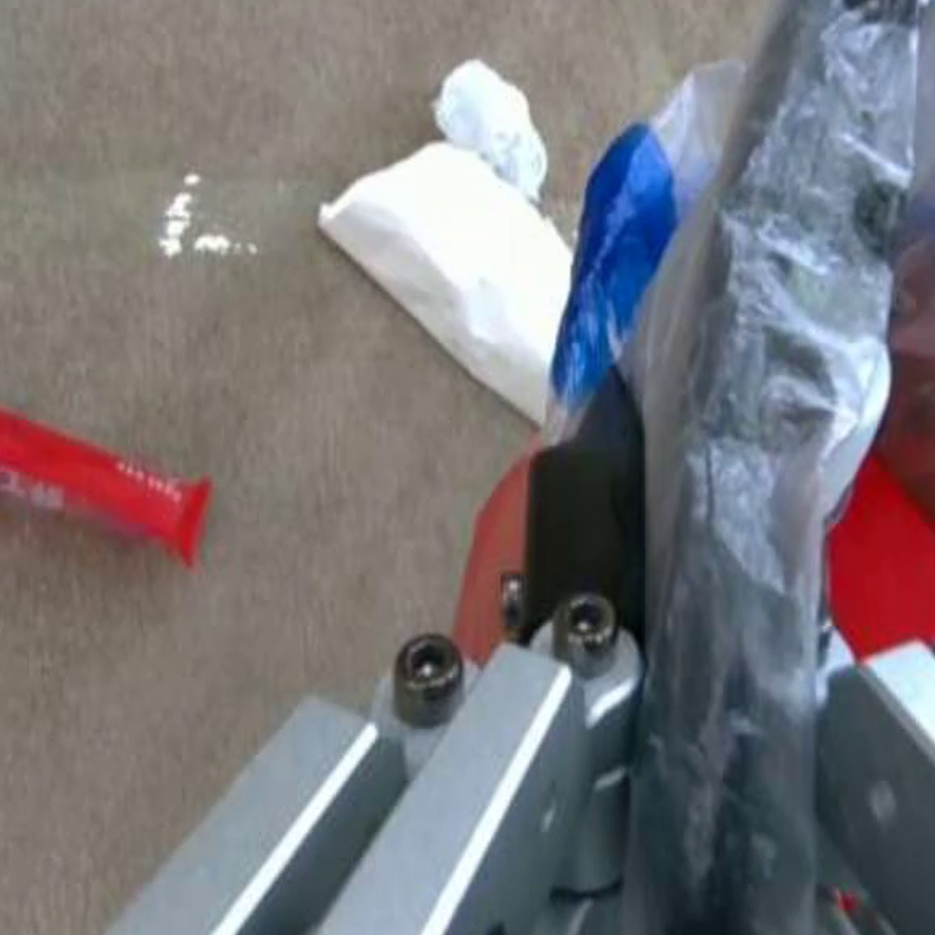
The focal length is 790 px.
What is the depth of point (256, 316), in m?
0.470
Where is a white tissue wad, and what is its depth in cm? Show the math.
Position in the image: (441, 234)
Edges: (422, 325), (533, 209)
Apparent span = sqrt((533 - 422)^2 + (325 - 209)^2) = 161 px
True span: about 10.6 cm
Depth = focal length * true span / apparent span = 790 * 10.6 / 161 = 52.0 cm
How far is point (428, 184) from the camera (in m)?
0.510
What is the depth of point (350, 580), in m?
0.451
